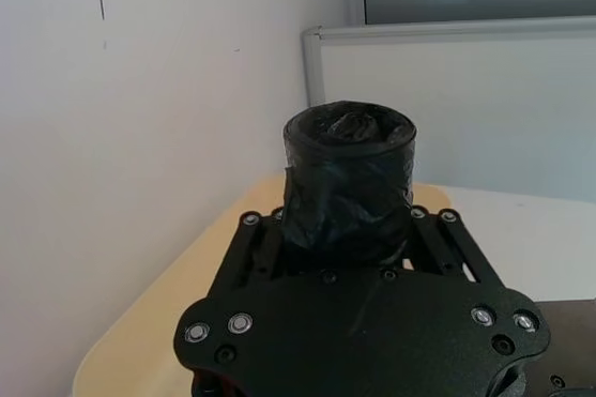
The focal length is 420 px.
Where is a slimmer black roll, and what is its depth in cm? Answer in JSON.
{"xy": [350, 150], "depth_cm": 12.9}
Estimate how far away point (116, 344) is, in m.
0.368
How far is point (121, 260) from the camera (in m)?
0.425
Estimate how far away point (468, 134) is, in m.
0.797
